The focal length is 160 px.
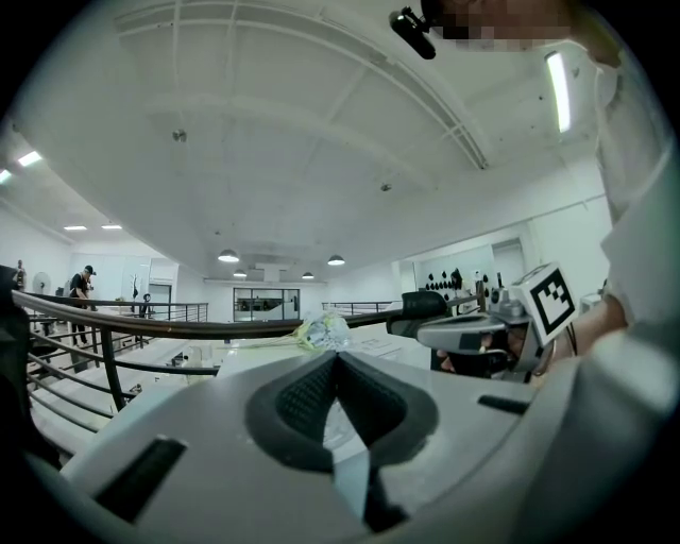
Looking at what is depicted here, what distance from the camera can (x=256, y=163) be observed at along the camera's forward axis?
2.284 m

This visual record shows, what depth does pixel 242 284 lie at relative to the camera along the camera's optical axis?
547.9cm

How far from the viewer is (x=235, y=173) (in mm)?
2358

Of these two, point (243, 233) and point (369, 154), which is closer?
point (369, 154)

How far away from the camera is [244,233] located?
14.081ft

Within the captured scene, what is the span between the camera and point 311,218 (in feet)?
13.804

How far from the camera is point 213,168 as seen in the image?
208.1 cm

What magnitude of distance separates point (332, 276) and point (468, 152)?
213.49 inches

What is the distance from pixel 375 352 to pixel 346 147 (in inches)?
111.39

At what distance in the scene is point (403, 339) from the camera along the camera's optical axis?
0.374m

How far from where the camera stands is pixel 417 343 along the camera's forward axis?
334mm

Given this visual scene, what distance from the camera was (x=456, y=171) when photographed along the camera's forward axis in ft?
8.325

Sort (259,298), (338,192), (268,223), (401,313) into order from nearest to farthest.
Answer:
(401,313) → (338,192) → (268,223) → (259,298)

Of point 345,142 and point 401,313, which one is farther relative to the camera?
point 345,142

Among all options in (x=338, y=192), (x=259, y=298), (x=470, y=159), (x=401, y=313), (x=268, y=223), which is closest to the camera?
(x=401, y=313)

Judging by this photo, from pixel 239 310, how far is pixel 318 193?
4972 millimetres

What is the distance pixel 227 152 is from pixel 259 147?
542mm

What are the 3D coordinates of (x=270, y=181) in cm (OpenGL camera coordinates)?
(-134.5, 177.9, -276.8)

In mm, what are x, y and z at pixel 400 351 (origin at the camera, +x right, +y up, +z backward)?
(131, -171, -309)

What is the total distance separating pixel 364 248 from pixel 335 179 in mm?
2500

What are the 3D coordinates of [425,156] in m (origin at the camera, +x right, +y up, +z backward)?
(1.563, 2.073, -2.316)

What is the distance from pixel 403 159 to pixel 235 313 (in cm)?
678.6

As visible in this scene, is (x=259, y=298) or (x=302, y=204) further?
(x=259, y=298)
